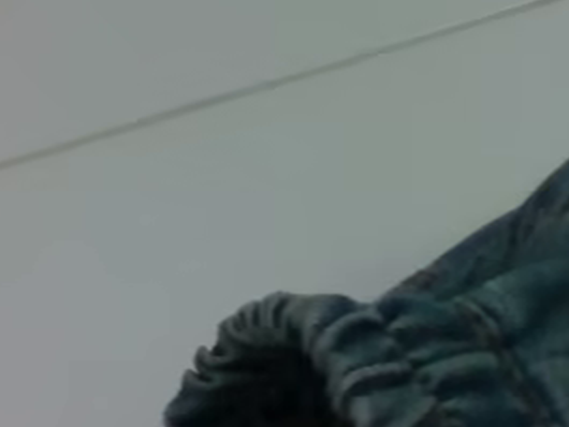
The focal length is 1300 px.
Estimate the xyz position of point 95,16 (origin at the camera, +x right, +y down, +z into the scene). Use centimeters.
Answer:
(-7.0, -7.3, 47.9)

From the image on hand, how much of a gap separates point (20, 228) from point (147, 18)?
0.455 ft

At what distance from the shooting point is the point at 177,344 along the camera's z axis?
31.9 centimetres

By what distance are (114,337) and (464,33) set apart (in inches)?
7.61

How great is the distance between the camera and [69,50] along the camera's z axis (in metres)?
0.46

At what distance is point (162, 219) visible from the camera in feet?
1.20

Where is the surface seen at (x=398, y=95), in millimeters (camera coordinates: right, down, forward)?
(37, -38, 419)

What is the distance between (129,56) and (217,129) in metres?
0.06

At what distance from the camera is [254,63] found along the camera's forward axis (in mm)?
442

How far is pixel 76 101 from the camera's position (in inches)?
16.74

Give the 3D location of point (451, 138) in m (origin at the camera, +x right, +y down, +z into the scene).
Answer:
(0.051, -0.023, 0.396)

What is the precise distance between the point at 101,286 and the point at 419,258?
0.273ft

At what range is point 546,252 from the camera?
311 millimetres

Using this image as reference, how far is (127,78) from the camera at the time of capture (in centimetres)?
43.7

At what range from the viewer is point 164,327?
32.5 centimetres

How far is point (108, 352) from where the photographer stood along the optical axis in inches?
12.51

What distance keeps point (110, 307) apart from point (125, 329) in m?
0.01

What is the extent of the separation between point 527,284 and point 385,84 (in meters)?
0.15
